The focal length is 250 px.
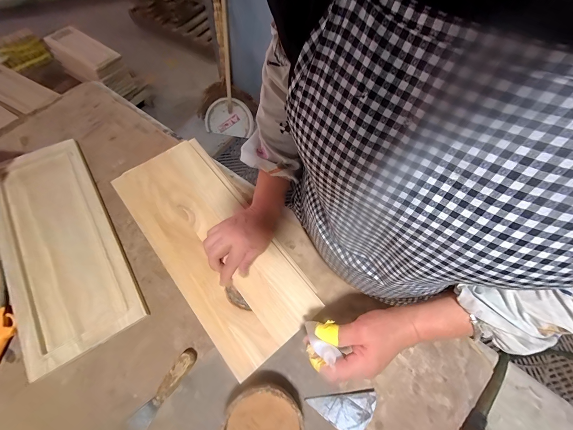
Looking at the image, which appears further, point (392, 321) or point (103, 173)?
point (103, 173)

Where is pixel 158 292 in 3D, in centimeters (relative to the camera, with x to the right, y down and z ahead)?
(-24.1, 14.5, 47.5)

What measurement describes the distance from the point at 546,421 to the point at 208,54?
2.234 m

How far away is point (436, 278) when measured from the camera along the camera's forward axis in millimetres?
217

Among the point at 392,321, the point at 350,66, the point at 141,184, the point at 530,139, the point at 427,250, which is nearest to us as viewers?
the point at 530,139

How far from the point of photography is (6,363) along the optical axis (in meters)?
0.413

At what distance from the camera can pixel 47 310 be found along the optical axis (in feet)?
1.422

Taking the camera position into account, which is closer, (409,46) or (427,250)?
(409,46)

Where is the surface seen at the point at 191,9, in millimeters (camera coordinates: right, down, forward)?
(-661, -1431, 1765)

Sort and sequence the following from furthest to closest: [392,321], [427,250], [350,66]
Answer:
[392,321] > [427,250] > [350,66]

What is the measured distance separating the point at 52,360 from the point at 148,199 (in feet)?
0.971

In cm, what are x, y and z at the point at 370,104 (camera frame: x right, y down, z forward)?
(5.5, -7.3, 16.7)

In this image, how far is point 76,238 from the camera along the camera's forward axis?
51.1 centimetres

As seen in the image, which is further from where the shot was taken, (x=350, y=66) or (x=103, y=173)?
(x=103, y=173)

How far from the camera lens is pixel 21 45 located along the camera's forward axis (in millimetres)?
1692

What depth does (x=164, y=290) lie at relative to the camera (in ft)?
1.563

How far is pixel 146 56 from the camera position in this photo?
1.667 meters

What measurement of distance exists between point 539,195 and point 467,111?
0.200ft

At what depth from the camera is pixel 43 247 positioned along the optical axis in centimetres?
48.1

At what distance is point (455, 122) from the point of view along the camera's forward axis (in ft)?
0.483

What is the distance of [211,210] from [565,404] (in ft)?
2.351

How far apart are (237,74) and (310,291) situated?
135.0cm

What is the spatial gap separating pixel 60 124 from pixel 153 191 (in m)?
0.346
